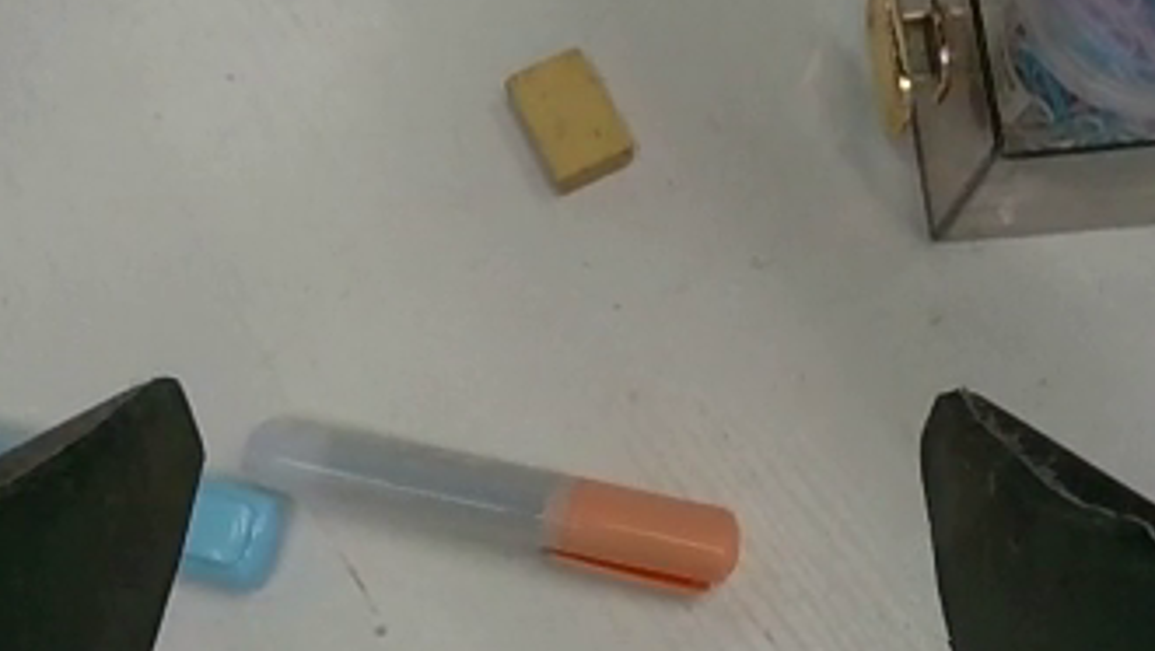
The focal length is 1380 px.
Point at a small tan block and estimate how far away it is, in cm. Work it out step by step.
Position in the image: (561, 103)
Edge pixels: (543, 63), (600, 176)
Apparent size = sqrt((600 - 543)^2 + (176 - 63)^2) = 127 px
True size ≈ 3.4 cm
Distance = focal length * true size / apparent size = 1380 * 3.4 / 127 = 36.9 cm
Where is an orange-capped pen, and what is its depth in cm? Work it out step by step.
Position in the image: (607, 530)
Edge pixels: (245, 451), (735, 556)
Apparent size = sqrt((735 - 245)^2 + (556 - 451)^2) = 501 px
True size ≈ 12.2 cm
Distance = focal length * true size / apparent size = 1380 * 12.2 / 501 = 33.6 cm
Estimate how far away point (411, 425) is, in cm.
34.3
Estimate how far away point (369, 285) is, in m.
0.354
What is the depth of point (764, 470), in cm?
34.0
